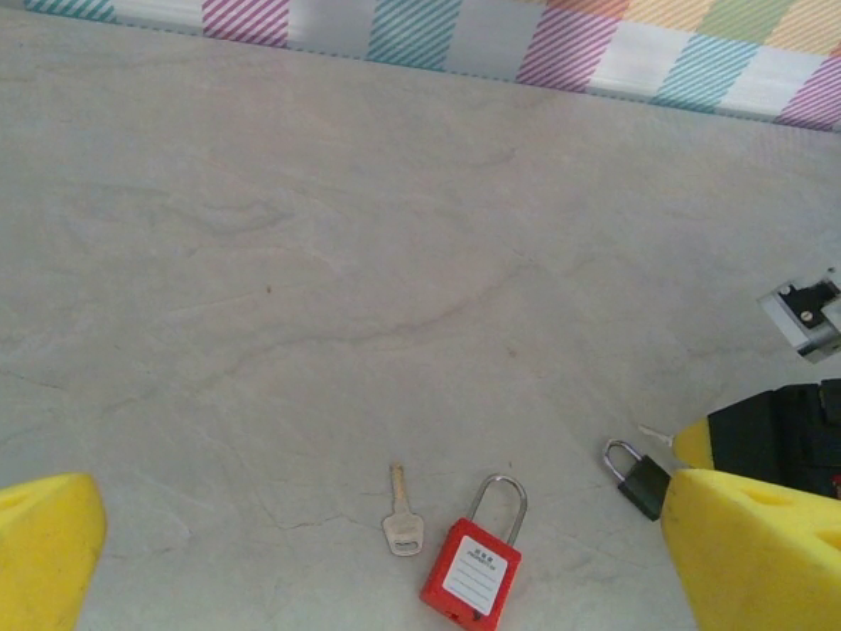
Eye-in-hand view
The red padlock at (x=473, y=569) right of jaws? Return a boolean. true
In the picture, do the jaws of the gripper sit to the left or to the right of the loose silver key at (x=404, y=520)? left
